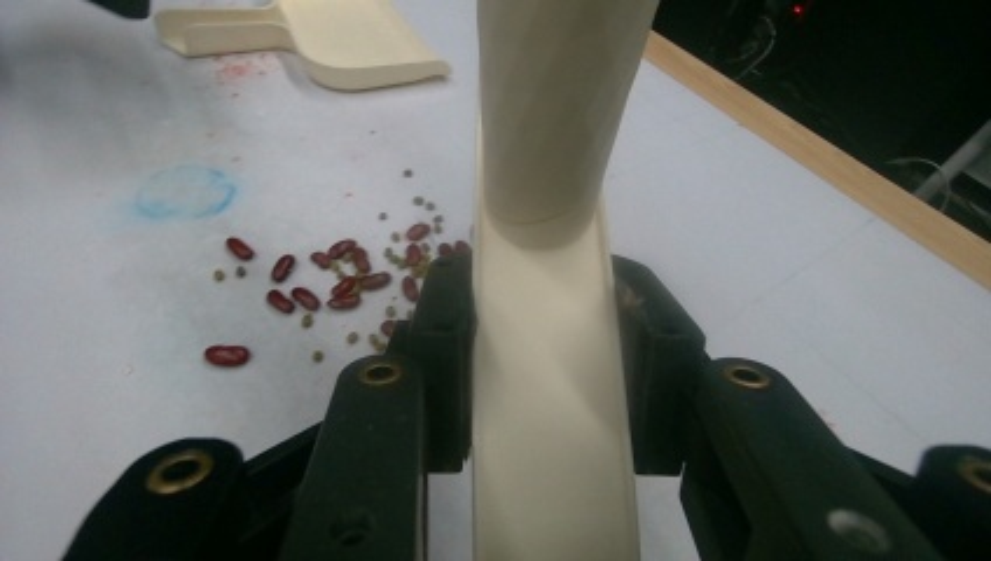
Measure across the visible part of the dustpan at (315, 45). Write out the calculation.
Physical size: about 18.8 cm
Edge pixels: (167, 45), (426, 45)
Size in the image = 426 - 167 = 259 px
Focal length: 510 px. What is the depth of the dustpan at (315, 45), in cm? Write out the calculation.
Distance = focal length * physical size / size in the image = 510 * 18.8 / 259 = 37.0 cm
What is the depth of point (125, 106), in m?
0.315
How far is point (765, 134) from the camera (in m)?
0.436
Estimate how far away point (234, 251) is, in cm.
25.3
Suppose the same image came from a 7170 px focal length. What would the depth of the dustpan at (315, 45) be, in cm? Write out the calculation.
Distance = focal length * physical size / size in the image = 7170 * 18.8 / 259 = 520.4 cm
